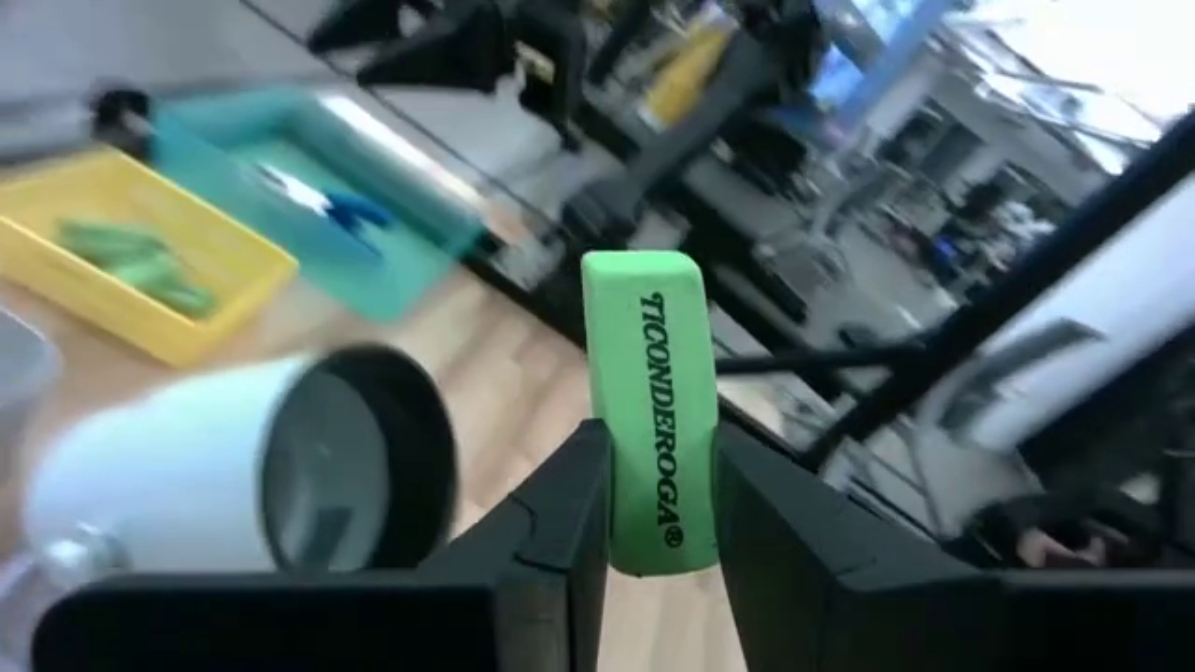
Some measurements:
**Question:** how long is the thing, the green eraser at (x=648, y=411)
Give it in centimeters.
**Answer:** In the real world, the longest dimension of the green eraser at (x=648, y=411) is about 5.6 cm.

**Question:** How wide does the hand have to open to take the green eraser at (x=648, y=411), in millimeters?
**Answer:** The green eraser at (x=648, y=411) has a width of 21 mm.

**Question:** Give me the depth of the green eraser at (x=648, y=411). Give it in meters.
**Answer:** Looking through the camera, the green eraser at (x=648, y=411) is about 0.103 m away.

